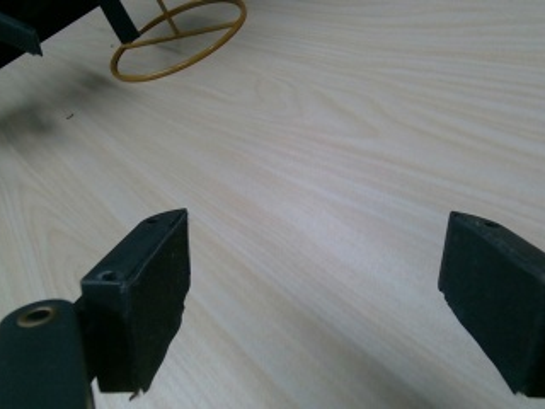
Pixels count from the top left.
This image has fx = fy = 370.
How far away does the spot at pixel x=33, y=179 sit from the point where this was shot? Looks like 12.1 inches.
Let me know the depth of the spot at pixel x=143, y=41. It's 16.6 inches away.
Note to self: check how much farther the spot at pixel x=138, y=140 is from the camera than the spot at pixel x=275, y=138. The spot at pixel x=138, y=140 is farther by 2.2 inches.
Quick check: how far is the spot at pixel x=373, y=178 from the spot at pixel x=275, y=138? 2.9 inches or so.
Between the spot at pixel x=70, y=130 and the spot at pixel x=120, y=346, which is nearer the lens? The spot at pixel x=120, y=346, I think.
